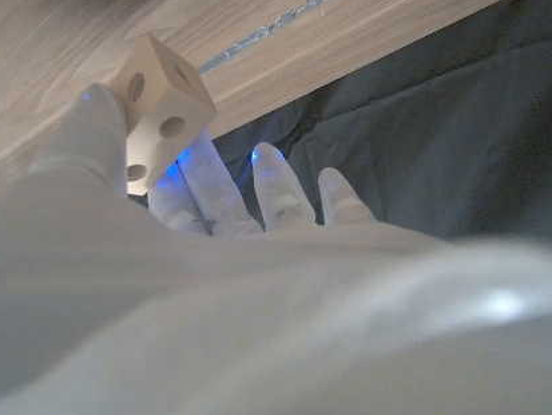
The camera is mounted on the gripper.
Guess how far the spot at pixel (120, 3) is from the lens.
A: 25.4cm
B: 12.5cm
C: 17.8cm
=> C
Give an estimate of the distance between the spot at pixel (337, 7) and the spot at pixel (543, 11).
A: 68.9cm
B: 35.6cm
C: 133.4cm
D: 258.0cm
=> B
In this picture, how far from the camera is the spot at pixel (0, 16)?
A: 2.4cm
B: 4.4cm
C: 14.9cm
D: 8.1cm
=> C
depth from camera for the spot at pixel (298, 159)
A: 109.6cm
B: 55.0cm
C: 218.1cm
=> B
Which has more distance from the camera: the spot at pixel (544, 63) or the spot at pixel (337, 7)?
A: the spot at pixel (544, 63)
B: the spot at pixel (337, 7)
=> A
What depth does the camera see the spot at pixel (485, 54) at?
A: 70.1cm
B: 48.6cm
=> B
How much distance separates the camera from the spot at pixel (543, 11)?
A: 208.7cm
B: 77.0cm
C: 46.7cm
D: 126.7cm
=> C
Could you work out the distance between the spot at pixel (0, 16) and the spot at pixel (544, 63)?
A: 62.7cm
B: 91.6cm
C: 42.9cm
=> A
